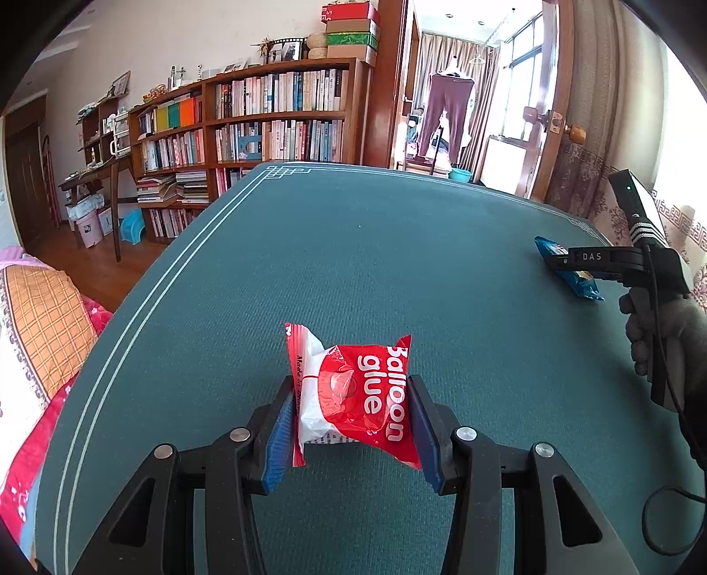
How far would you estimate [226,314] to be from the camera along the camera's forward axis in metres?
0.182

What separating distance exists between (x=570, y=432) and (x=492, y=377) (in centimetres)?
7.4

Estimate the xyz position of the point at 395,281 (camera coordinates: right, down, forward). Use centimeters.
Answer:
(3.3, -2.5, 22.4)

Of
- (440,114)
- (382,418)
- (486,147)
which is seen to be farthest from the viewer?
(486,147)

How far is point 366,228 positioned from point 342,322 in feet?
0.462

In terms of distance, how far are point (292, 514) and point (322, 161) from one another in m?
1.317

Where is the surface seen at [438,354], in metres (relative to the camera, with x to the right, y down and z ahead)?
(0.054, 0.028, 0.172)

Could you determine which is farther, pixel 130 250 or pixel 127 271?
pixel 130 250

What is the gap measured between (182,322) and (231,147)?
1420 millimetres

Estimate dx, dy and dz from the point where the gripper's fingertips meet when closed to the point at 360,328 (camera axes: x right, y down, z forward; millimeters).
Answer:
(4, -23, 53)

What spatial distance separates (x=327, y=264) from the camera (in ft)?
0.766

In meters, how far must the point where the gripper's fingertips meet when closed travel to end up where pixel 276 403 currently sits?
0.047

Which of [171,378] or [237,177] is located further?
[237,177]

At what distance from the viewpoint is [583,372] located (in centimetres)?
16.3

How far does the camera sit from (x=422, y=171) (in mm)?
2804

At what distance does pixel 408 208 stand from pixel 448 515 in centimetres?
33.3

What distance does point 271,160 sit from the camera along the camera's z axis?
1.172 m

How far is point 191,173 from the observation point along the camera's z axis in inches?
49.18

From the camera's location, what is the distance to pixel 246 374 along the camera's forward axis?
0.491ft

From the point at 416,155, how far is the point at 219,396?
3.078 metres

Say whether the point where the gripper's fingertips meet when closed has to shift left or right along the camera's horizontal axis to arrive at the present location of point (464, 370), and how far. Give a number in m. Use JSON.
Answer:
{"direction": "right", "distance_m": 0.071}

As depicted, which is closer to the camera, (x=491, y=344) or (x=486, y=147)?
(x=491, y=344)

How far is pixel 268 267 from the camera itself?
8.88 inches

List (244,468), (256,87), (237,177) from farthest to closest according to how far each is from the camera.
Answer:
1. (237,177)
2. (256,87)
3. (244,468)

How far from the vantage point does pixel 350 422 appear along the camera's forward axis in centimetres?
9.7

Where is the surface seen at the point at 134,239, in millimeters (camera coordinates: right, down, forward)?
(-1783, -576, 1609)

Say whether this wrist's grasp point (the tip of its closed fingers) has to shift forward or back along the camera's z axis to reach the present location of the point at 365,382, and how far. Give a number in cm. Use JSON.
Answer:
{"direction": "back", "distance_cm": 2.5}
